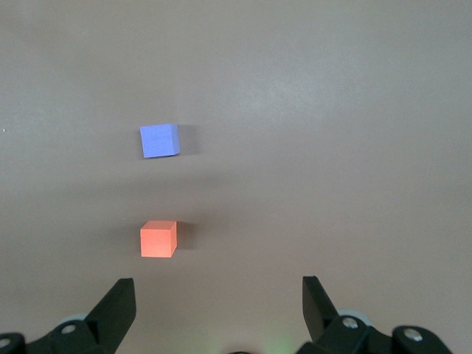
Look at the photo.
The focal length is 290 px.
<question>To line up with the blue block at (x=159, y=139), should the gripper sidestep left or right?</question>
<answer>left</answer>
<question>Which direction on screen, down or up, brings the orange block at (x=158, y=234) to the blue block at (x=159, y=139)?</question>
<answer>up</answer>
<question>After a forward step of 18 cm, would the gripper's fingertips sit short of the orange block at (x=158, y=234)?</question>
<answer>yep</answer>
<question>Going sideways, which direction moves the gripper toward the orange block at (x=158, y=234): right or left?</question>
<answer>left</answer>
